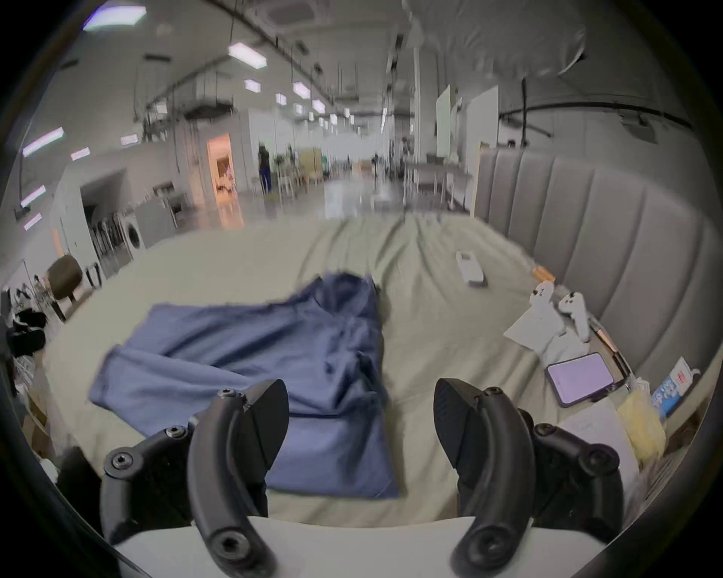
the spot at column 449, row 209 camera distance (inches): 122.8
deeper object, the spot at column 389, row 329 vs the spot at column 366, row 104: spot at column 366, row 104
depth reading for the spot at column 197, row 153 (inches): 191.3
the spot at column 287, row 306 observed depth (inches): 15.5
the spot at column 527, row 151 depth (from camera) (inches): 18.9
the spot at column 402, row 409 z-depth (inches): 9.4
